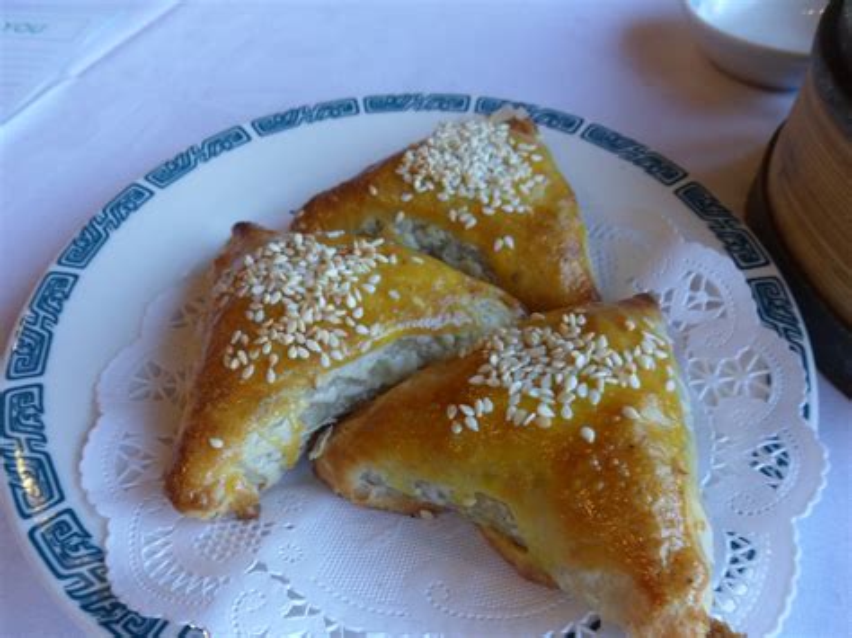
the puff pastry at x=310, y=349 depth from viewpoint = 28.2 cm.
